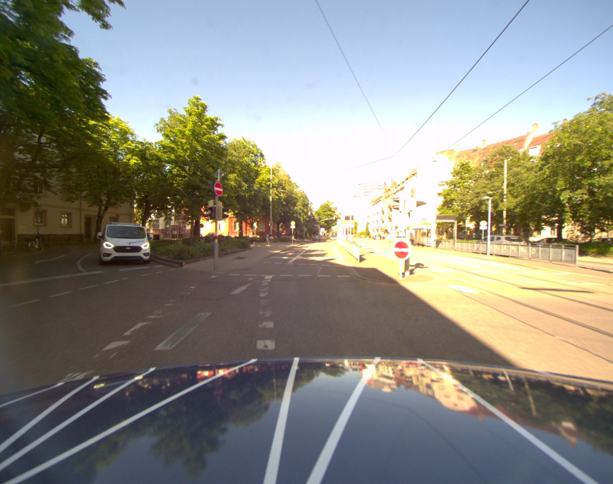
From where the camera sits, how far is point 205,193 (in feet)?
51.4

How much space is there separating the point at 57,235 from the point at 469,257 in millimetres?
38649

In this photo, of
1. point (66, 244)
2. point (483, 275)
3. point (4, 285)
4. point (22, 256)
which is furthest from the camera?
point (66, 244)

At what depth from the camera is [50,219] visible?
928 inches

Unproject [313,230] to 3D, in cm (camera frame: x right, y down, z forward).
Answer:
(183, -336, 6894)

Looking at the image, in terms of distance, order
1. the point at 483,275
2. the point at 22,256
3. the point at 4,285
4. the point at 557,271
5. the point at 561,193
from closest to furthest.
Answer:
the point at 4,285 → the point at 483,275 → the point at 557,271 → the point at 22,256 → the point at 561,193

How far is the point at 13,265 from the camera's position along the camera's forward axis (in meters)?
10.9

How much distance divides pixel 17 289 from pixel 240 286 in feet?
20.8

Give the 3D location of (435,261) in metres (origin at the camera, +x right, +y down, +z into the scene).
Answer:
(8.38, 1.27, 16.14)

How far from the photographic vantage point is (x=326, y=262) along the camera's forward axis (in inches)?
590

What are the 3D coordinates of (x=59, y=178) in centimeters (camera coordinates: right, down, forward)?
(-2221, -569, 2043)

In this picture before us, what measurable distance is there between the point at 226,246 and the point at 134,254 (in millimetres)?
6979

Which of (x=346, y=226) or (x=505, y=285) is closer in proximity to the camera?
(x=505, y=285)

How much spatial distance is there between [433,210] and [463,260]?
45.1 meters

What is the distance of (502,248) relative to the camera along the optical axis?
16.2m

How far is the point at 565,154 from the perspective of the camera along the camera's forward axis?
18.2m

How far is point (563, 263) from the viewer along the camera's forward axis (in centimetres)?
1184

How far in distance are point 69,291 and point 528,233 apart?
198 feet

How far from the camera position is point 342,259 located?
1656cm

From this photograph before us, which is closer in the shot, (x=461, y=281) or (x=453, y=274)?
(x=461, y=281)

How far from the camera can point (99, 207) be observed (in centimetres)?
2569

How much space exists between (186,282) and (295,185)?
154 ft

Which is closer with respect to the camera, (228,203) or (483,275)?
(483,275)
